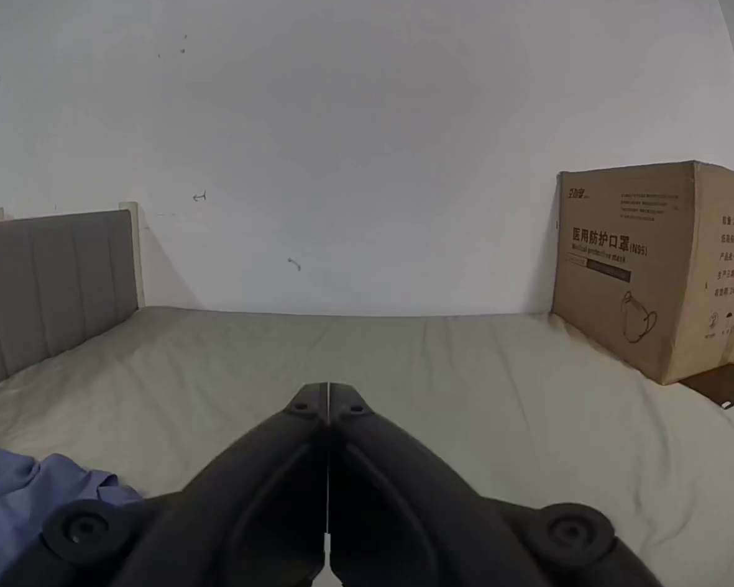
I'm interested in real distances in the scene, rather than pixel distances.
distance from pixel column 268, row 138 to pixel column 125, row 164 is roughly 57 centimetres
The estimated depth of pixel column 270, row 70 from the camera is 97 centimetres.
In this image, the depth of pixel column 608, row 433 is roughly 51 centimetres.
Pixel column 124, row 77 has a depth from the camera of 93 centimetres.
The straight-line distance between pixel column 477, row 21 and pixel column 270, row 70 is 75 centimetres.
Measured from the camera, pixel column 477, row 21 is 94 centimetres away.
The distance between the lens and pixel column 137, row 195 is 106 centimetres.
